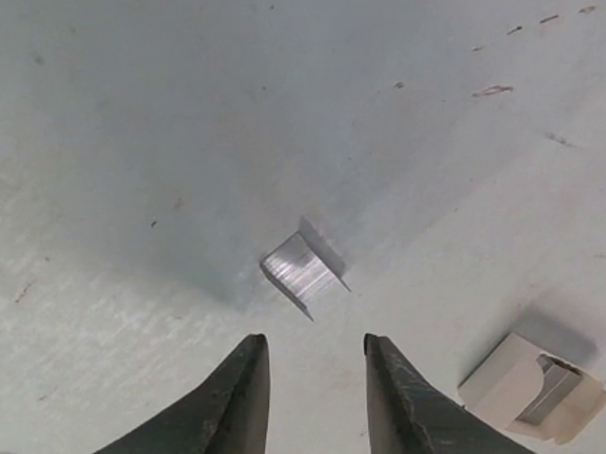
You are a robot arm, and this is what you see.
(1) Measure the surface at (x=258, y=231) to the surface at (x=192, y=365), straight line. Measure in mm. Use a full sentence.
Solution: The distance of the surface at (x=258, y=231) from the surface at (x=192, y=365) is about 42 mm.
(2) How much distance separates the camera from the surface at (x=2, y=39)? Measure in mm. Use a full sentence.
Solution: Measured from the camera, the surface at (x=2, y=39) is 105 mm away.
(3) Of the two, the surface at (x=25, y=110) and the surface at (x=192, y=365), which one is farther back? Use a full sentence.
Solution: Out of the surface at (x=25, y=110) and the surface at (x=192, y=365), the one further from the camera is the surface at (x=192, y=365).
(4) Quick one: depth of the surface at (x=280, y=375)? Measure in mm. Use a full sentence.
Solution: In camera coordinates, the surface at (x=280, y=375) has a depth of 175 mm.
